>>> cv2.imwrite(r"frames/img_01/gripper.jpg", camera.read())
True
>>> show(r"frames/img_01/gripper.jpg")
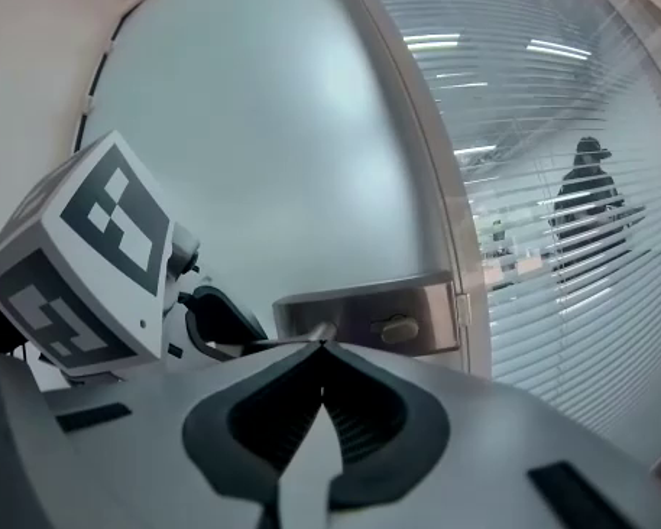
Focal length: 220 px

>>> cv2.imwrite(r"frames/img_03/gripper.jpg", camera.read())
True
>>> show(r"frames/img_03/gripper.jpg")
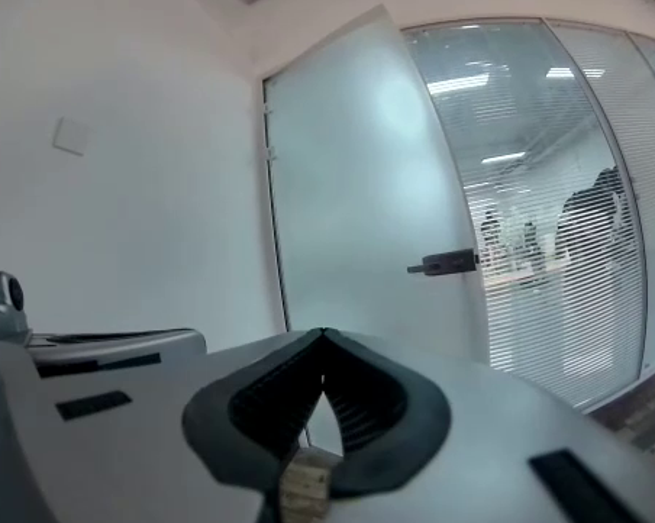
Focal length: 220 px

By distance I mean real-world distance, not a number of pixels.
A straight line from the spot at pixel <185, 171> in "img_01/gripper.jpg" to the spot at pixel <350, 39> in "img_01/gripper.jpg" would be 369 mm long.
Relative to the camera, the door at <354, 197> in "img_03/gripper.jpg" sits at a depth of 971 mm.
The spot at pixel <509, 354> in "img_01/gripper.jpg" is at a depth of 252 mm.
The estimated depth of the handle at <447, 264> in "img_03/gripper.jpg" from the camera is 694 mm.
